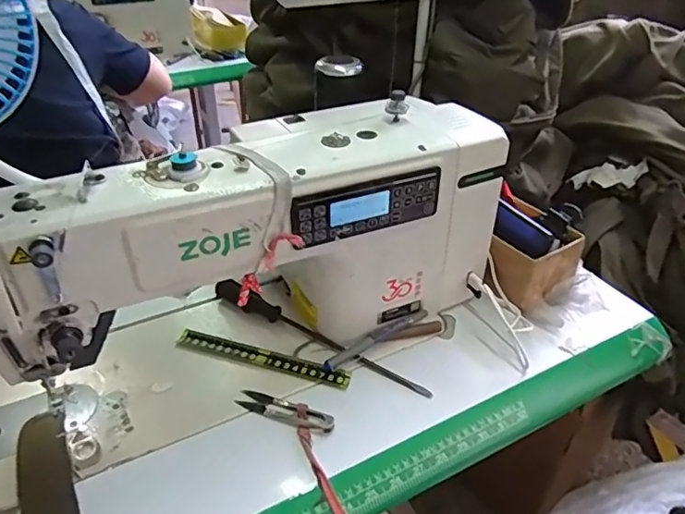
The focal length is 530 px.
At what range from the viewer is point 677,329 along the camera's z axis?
895 mm

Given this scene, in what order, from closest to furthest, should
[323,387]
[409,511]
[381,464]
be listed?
[381,464]
[323,387]
[409,511]

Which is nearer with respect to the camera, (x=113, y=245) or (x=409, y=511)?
(x=113, y=245)

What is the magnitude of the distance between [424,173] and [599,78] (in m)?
0.787

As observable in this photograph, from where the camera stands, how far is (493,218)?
593 millimetres

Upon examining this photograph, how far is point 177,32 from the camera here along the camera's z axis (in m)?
1.457

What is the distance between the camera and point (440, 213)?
0.539 meters

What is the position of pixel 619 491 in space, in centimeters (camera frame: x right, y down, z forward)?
(40.3, 34.0, 76.8)

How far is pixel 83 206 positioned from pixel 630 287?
0.838m

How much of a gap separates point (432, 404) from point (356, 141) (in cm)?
26.9

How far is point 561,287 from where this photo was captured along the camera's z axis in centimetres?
62.9

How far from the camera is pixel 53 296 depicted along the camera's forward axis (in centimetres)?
41.6

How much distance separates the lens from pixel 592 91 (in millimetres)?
1104

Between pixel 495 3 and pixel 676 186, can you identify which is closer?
pixel 495 3

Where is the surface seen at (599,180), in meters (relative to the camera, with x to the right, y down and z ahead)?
(0.493, -0.146, 1.016)

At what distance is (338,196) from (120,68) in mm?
918

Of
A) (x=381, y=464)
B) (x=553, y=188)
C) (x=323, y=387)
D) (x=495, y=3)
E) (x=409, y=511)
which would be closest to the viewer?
(x=381, y=464)

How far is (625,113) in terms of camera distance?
1040 millimetres

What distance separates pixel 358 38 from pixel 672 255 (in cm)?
64.9

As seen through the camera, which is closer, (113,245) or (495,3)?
(113,245)

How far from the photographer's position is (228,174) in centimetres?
45.4

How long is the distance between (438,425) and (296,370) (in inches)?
6.24

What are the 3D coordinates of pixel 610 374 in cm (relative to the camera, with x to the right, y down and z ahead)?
(30.1, 13.2, 59.4)
